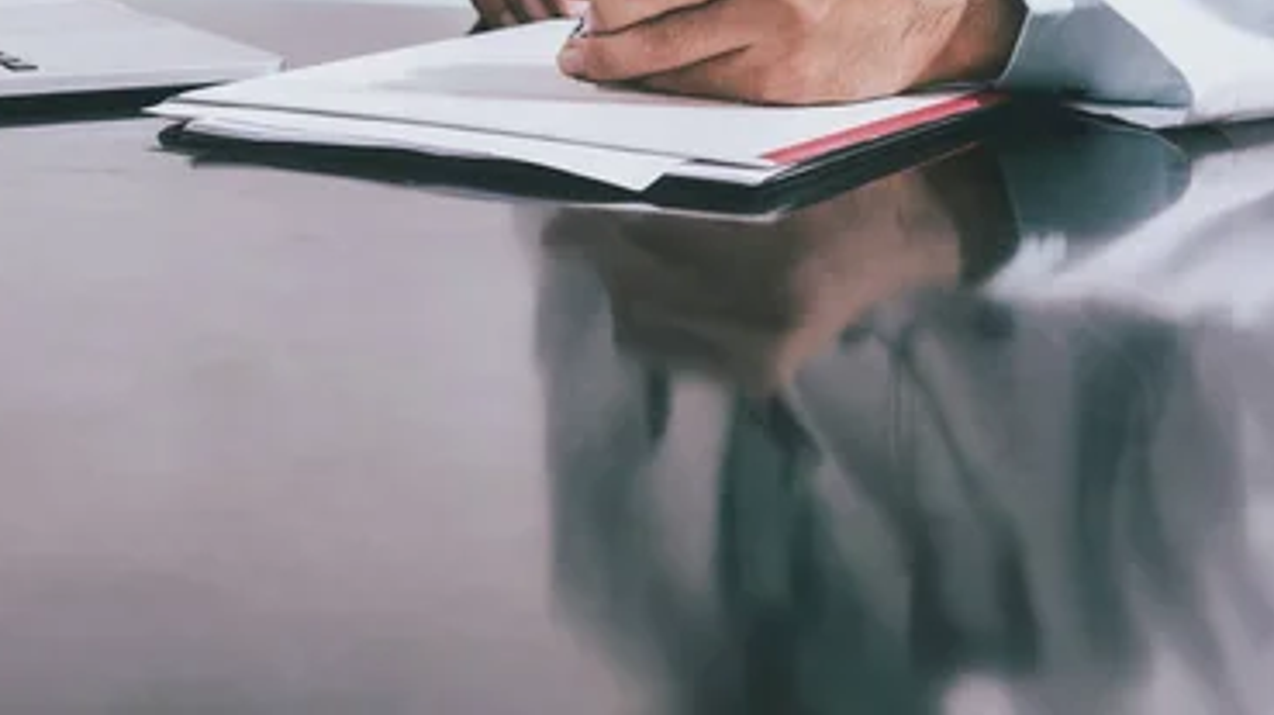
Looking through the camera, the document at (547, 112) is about 110.9 cm away.
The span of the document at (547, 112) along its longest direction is 27.5 cm.
